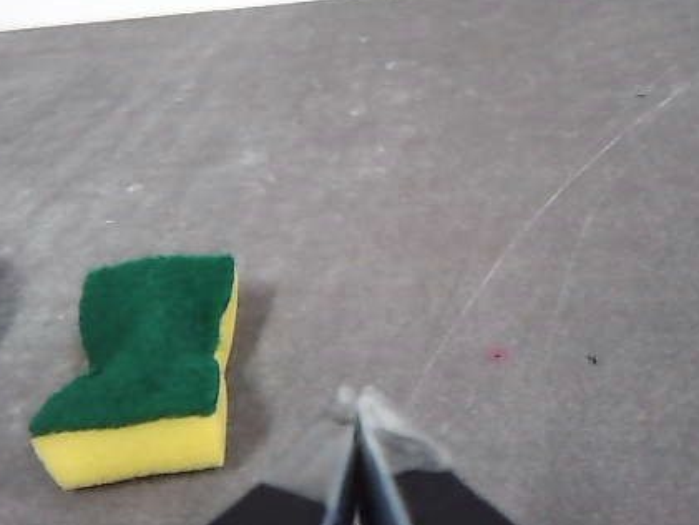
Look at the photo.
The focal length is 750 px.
Camera distance of the spot at x=620, y=489?
Answer: 0.251 m
Is the spot at x=364, y=472 less than 0.046 m away from where the picture was taken?
Answer: no
Which is nearer in depth, the spot at x=515, y=439 or the spot at x=201, y=231?
Answer: the spot at x=515, y=439
How far does the camera sit from the spot at x=585, y=103?
Answer: 0.491 m
ok so the spot at x=389, y=264 and the spot at x=578, y=20, which one is further away from the camera in this shot
Answer: the spot at x=578, y=20
In three-dimensional space, how far apart are the spot at x=620, y=489 and the spot at x=389, y=264?
Answer: 0.162 m
